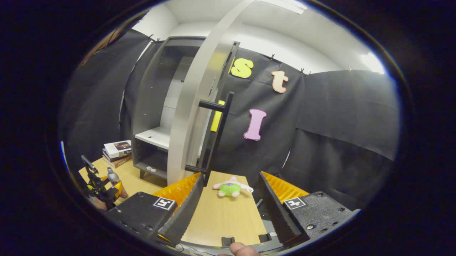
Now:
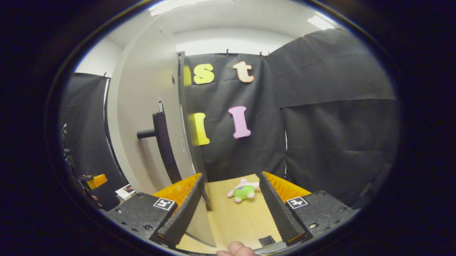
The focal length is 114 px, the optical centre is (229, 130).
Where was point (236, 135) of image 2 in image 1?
[246, 135]
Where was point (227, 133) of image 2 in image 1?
[239, 130]
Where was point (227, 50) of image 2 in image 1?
[273, 55]
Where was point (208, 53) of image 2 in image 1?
[255, 51]
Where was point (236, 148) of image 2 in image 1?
[240, 147]
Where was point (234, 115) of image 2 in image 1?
[253, 117]
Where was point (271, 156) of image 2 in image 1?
[267, 168]
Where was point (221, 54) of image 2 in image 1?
[266, 56]
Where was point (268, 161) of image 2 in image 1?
[261, 170]
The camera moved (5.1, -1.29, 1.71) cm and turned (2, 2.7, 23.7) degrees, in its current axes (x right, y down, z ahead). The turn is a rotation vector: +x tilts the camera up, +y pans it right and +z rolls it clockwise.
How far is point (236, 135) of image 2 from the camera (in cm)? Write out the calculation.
Match in image 1: (246, 135)
Lens distortion: small
With the camera's turn undone = (246, 135) rotated by (-2, -2.7, -23.7) degrees = (242, 133)
Parallax in x = 242 - 236 = 6 px, too small to triangulate
Estimated depth ≈ 91.1 cm
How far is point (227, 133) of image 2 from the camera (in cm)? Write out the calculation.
Match in image 1: (239, 130)
Lens distortion: small
With the camera's turn undone = (239, 130) rotated by (-2, -2.7, -23.7) degrees = (234, 131)
Parallax in x = 234 - 227 = 7 px, too small to triangulate
Estimated depth ≈ 90.9 cm
